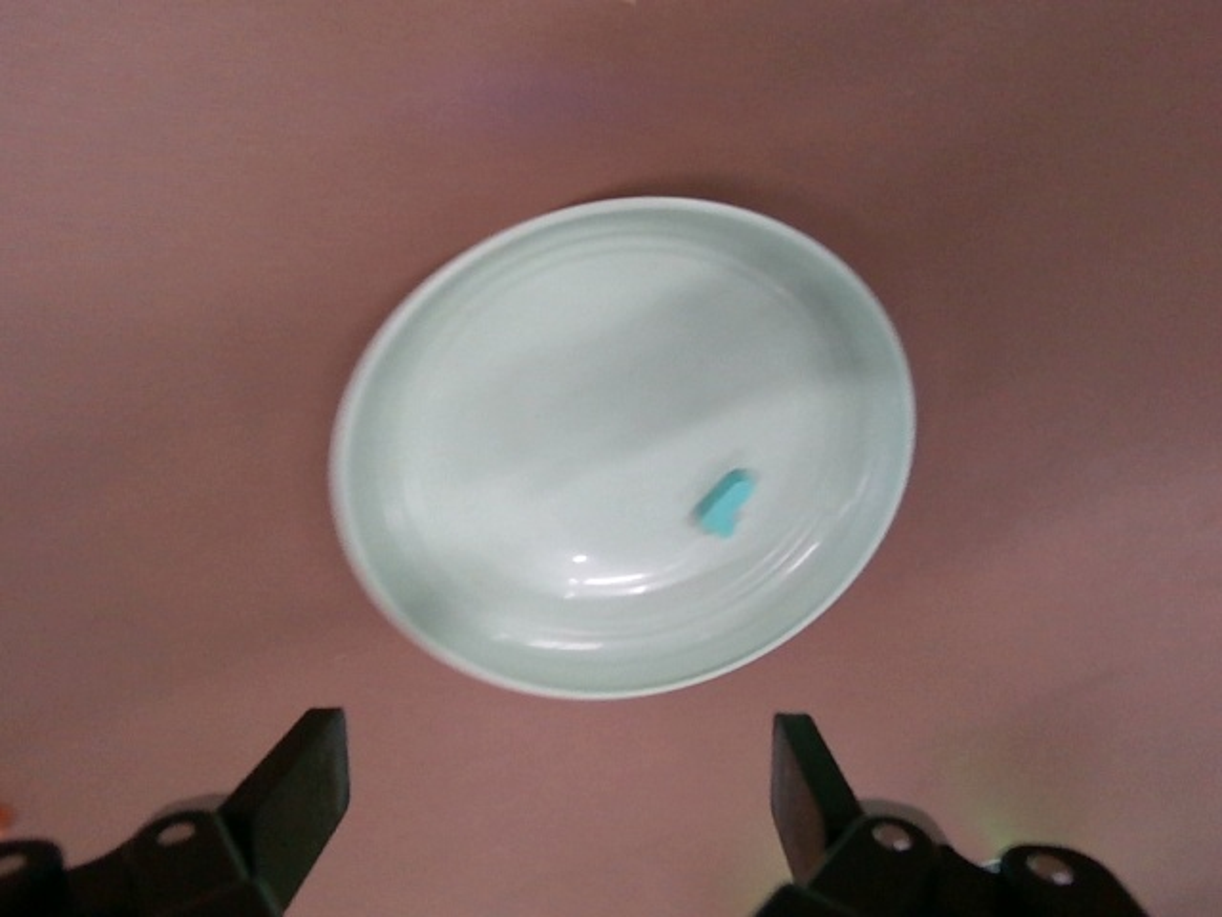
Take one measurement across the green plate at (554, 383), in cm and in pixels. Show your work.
True span ≈ 19.4 cm
Edge pixels: (360, 580), (884, 317)
Span in the image = sqrt((884 - 360)^2 + (580 - 317)^2) = 586 px
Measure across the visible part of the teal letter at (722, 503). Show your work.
True span ≈ 2.8 cm
Edge pixels: (708, 531), (740, 468)
Span in the image = sqrt((740 - 708)^2 + (531 - 468)^2) = 71 px
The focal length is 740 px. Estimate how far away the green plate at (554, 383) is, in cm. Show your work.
Distance = focal length * true span / span in the image = 740 * 19.4 / 586 = 24.5 cm
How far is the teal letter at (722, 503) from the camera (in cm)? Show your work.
Distance = focal length * true span / span in the image = 740 * 2.8 / 71 = 29.2 cm
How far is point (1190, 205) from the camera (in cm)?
25.3
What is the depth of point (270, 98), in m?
0.20
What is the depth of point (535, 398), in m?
0.25
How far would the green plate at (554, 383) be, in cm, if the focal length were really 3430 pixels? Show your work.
Distance = focal length * true span / span in the image = 3430 * 19.4 / 586 = 113.6 cm
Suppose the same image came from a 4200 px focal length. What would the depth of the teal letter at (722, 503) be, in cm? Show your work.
Distance = focal length * true span / span in the image = 4200 * 2.8 / 71 = 165.6 cm
